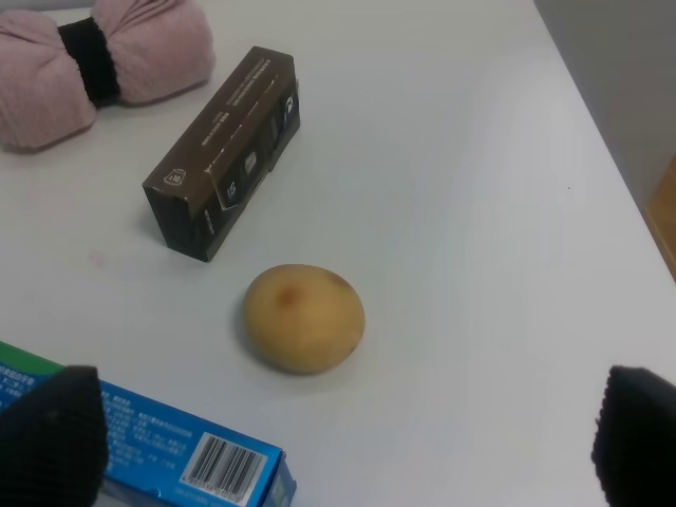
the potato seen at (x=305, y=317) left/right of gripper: Left
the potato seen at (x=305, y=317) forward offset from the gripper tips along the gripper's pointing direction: 221 mm
